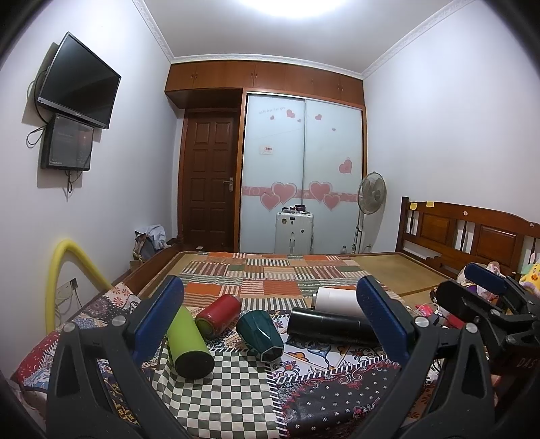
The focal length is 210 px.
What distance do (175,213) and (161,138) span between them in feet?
3.70

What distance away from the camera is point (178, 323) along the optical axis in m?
0.31

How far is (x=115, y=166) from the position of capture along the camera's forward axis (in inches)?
52.45

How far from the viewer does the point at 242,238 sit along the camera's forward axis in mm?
2387

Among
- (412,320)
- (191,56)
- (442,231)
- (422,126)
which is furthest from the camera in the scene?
(191,56)

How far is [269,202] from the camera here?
2362 mm

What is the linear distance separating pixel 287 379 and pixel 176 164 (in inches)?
120.07

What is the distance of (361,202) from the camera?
1.88 m

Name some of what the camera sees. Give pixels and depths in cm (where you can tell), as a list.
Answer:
- standing fan [371,199]: 188.5 cm
- white suitcase [293,233]: 201.2 cm
- lime green cup [189,341]: 26.6 cm
- wooden headboard [473,236]
- dark teal faceted cup [262,336]: 30.8 cm
- red cup [219,314]: 37.9 cm

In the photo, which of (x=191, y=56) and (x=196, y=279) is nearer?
(x=196, y=279)

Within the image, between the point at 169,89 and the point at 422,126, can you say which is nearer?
the point at 422,126

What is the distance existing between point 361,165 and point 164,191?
260.1 cm

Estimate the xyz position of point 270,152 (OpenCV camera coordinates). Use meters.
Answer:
(0.006, -0.747, 2.290)

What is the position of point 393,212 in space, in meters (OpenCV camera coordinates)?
(1.248, -0.055, 1.844)

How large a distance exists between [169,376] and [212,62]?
9.461 feet

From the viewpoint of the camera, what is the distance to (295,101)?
2.22 metres

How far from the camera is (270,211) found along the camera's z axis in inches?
93.51

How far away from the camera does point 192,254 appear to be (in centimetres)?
143.8
